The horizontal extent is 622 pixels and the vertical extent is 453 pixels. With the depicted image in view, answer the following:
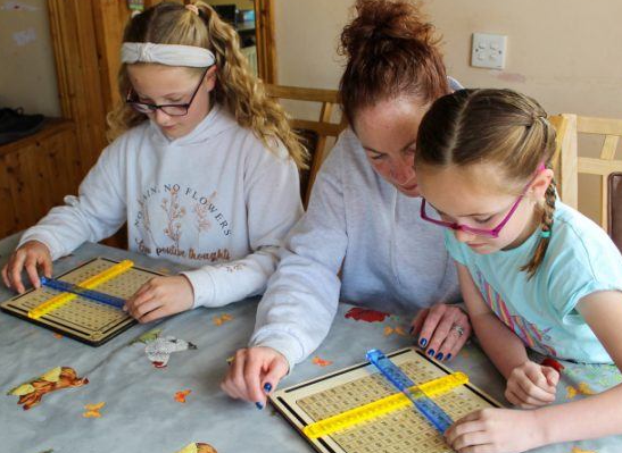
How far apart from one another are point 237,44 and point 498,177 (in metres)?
0.85

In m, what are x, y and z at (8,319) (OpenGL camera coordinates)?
(-0.54, -0.17, -1.25)

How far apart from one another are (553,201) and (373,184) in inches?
15.7

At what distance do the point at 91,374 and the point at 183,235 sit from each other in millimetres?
589

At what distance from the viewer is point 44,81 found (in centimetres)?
287

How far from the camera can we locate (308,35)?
2.54 metres

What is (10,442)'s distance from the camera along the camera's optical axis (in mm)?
917

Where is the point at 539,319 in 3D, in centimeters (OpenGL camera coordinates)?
(33, -14, -102)

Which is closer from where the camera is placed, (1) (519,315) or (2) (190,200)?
(1) (519,315)

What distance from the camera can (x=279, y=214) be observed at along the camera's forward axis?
1501mm

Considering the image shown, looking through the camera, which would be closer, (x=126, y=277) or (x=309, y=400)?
(x=309, y=400)

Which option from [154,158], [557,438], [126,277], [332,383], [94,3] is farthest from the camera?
[94,3]

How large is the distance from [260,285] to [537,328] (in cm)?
52

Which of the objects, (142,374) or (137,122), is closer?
(142,374)

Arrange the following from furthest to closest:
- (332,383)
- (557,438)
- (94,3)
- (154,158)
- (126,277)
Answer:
(94,3), (154,158), (126,277), (332,383), (557,438)

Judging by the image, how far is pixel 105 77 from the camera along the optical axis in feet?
8.97

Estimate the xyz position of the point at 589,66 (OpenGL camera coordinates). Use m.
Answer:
(0.82, 0.47, -2.06)

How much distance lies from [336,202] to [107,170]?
2.12 ft

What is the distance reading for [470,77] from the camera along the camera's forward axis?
228cm

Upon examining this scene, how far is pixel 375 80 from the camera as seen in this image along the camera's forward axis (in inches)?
41.3

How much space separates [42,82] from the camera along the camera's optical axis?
2.88 metres

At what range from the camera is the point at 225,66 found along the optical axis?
60.4 inches

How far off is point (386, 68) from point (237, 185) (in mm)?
605
